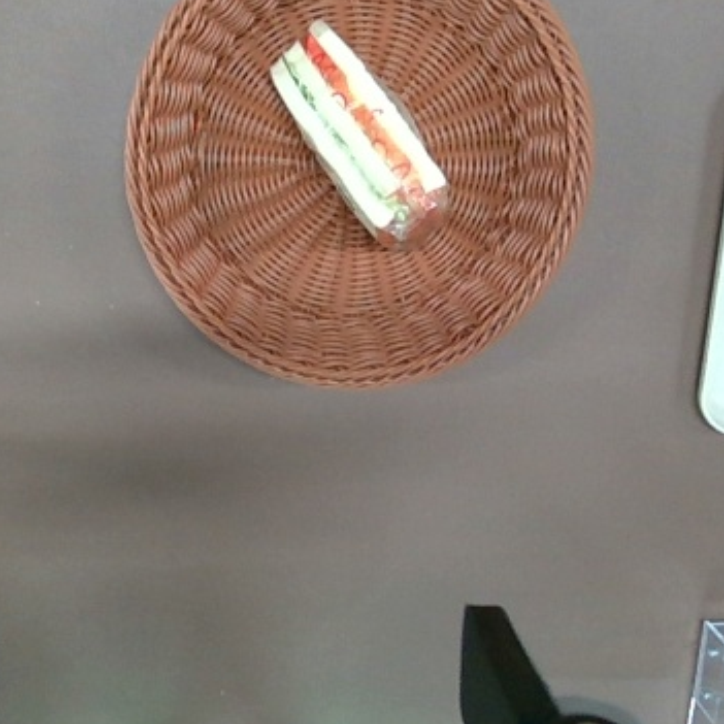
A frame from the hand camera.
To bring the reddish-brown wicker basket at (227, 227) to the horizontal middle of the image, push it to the right.
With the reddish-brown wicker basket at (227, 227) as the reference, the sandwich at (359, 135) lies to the right in the picture.
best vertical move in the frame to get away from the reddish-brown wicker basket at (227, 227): down
